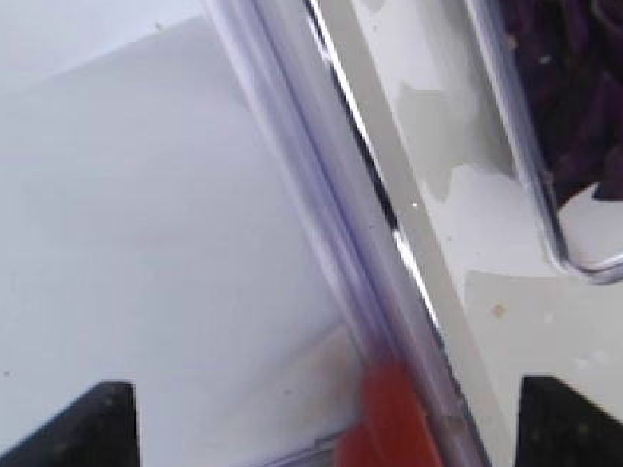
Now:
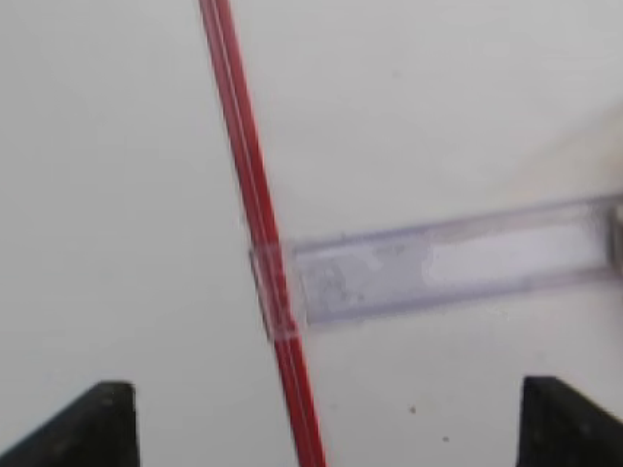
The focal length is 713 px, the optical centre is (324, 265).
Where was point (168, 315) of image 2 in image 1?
out of view
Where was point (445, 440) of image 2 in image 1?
out of view
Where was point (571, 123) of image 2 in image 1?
[220, 391]
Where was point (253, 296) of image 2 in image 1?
out of view
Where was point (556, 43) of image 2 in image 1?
[172, 315]
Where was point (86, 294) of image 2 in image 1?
out of view
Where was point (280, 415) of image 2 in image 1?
out of view
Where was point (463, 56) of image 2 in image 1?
[70, 346]
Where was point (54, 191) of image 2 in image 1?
out of view
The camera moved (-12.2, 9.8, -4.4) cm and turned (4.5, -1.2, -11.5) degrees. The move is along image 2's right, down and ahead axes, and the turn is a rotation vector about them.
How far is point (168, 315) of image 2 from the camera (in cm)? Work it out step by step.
Same point in image 1: out of view, so can't triangulate
Depth ≈ 28.7 cm
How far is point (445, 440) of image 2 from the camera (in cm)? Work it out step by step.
Same point in image 1: out of view, so can't triangulate
Depth ≈ 29.4 cm
